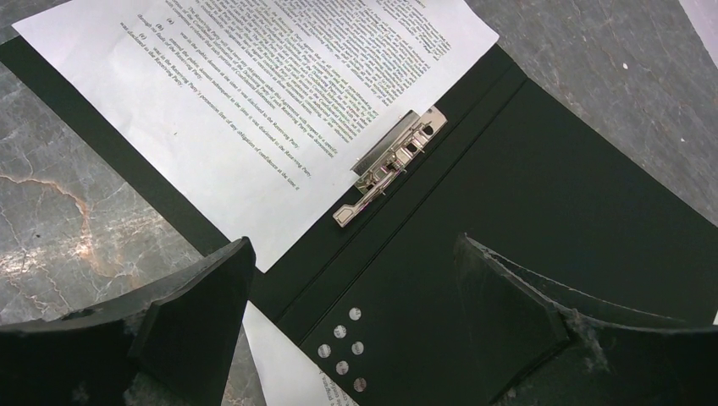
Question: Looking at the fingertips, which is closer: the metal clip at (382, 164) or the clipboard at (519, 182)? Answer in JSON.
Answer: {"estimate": "metal clip"}

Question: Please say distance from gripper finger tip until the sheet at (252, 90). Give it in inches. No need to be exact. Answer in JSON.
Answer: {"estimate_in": 6}

